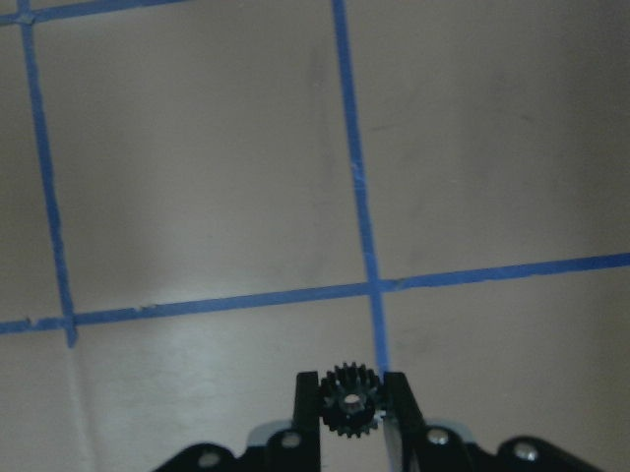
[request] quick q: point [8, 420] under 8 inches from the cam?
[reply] No.
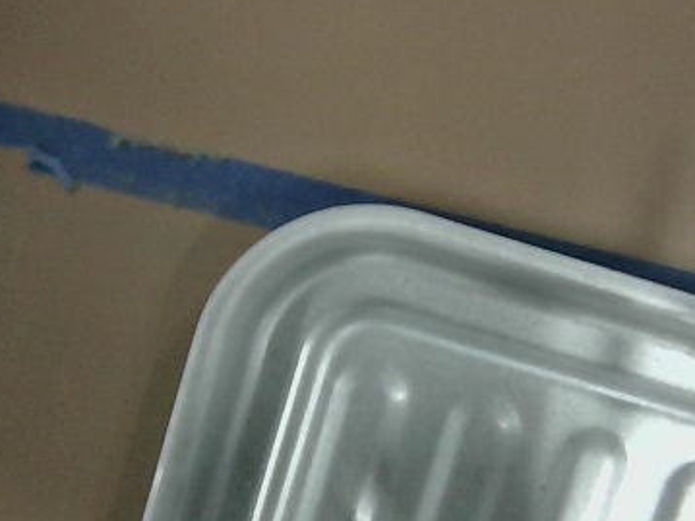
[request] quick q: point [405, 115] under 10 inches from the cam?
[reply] Yes.
